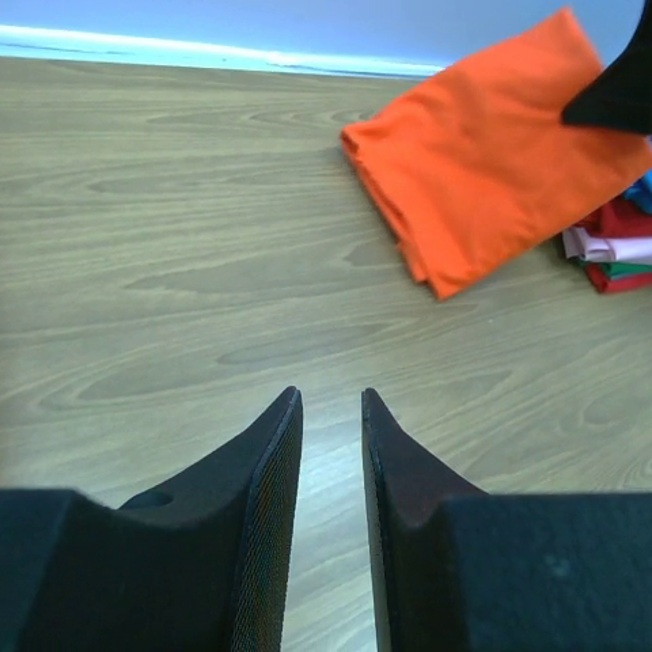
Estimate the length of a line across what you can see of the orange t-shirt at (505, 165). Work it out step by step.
Physical span ~ 18.1 cm
Edges: (448, 68), (547, 237)
Span in the image = sqrt((547 - 448)**2 + (237 - 68)**2) = 196 px
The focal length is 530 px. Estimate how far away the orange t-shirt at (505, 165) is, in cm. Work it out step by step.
Depth = focal length * physical span / span in the image = 530 * 18.1 / 196 = 48.9 cm
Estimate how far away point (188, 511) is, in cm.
6.8
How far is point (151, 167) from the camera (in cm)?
44.9
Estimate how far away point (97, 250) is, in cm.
39.9
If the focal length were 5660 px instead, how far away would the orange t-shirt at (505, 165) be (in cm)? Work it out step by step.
Depth = focal length * physical span / span in the image = 5660 * 18.1 / 196 = 522.7 cm
